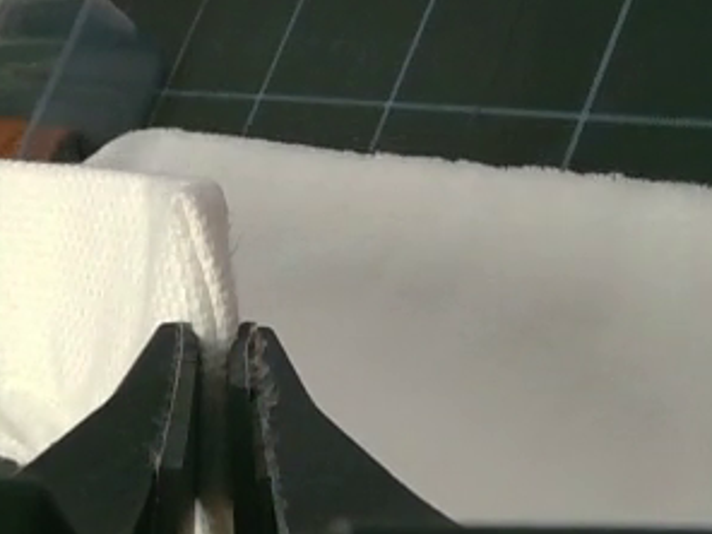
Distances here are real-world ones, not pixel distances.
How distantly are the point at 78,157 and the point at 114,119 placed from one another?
0.118 feet

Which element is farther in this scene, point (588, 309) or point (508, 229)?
point (508, 229)

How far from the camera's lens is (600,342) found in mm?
335

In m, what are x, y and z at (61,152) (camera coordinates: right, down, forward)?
(-0.183, -0.071, 0.566)

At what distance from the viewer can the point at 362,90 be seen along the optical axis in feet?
1.589

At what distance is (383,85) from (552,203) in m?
0.138

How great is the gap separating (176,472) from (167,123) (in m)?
0.529

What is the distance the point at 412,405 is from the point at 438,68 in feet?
0.560

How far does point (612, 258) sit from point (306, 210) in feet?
0.517

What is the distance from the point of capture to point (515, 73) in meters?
0.422

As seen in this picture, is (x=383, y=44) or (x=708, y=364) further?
(x=383, y=44)

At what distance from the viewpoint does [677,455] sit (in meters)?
0.303

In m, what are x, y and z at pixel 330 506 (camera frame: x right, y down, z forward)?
(-0.002, 0.021, 0.082)

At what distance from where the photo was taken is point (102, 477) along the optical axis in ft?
0.278

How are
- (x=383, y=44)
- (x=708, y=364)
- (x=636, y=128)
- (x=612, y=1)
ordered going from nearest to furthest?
(x=708, y=364) < (x=636, y=128) < (x=612, y=1) < (x=383, y=44)

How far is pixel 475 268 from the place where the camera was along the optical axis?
38.0cm

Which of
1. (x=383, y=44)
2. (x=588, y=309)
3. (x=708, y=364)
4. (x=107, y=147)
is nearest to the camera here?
(x=708, y=364)

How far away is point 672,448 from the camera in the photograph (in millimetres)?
305

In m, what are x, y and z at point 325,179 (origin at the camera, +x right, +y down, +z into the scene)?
(-0.015, -0.042, 0.456)

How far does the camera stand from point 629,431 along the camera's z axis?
12.45 inches

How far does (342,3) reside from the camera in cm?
52.2

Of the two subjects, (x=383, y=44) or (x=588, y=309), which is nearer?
(x=588, y=309)

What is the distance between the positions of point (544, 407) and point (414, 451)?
52mm
